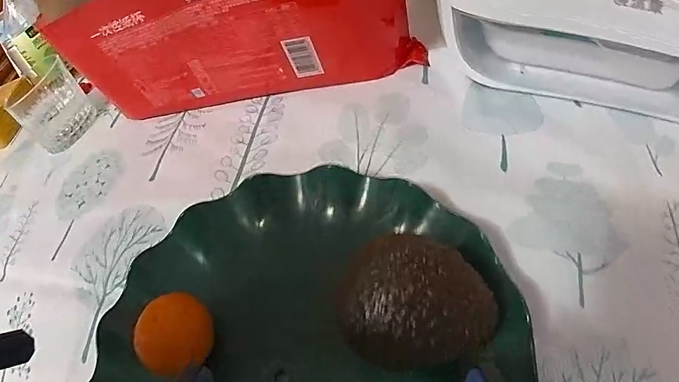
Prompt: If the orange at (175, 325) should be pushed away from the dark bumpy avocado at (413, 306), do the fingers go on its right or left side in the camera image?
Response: Right.

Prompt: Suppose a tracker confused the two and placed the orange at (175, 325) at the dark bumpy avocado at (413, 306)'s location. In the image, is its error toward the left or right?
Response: Right.

